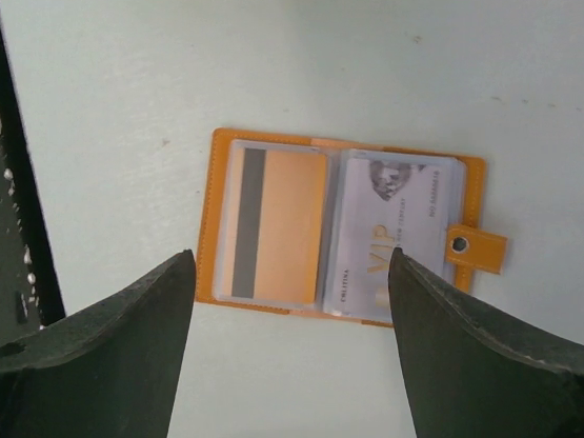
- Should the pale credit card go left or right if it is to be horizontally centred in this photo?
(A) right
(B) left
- B
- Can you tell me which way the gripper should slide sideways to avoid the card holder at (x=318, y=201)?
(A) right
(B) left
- B
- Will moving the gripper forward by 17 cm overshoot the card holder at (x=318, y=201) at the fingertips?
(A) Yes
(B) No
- A
